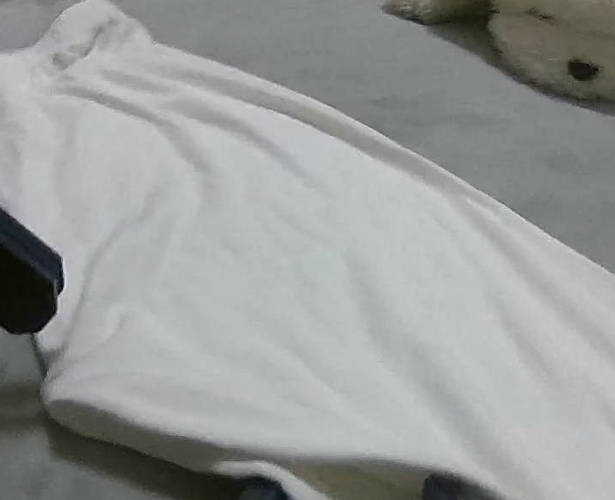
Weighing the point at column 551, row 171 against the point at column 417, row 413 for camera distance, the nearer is the point at column 417, row 413.
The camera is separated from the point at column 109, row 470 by 14.9 cm.
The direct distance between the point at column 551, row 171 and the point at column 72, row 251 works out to 23.0 cm.
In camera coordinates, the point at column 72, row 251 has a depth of 20.8 cm.
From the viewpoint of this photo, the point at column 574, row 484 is 15.8 cm away.
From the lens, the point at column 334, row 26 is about 43.1 cm away.
